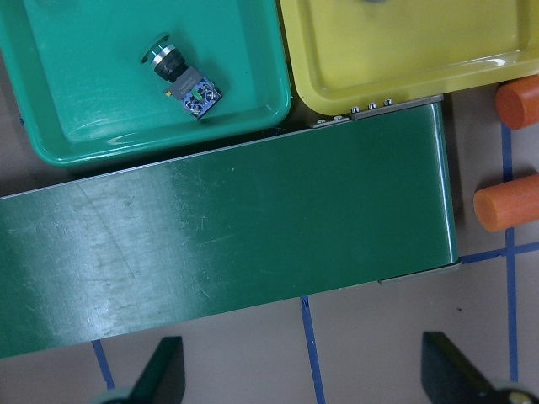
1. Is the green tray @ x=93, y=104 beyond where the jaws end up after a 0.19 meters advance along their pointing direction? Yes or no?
yes
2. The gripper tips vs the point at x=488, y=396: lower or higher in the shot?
higher
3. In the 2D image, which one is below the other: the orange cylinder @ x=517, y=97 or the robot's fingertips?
the robot's fingertips
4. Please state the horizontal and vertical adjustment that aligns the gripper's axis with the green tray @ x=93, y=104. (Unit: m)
left: 0.189 meters; up: 0.128 meters
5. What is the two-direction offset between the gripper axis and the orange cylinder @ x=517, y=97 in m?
right: 0.219 meters; up: 0.133 meters
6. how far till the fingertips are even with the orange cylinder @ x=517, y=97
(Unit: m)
approx. 0.223 meters
